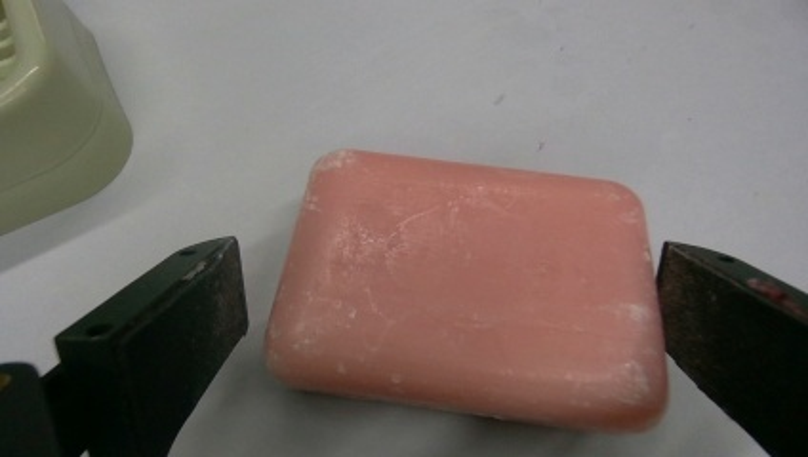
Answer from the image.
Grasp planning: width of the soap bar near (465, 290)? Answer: 6.9 cm
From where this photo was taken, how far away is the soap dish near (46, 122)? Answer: 10.1 cm
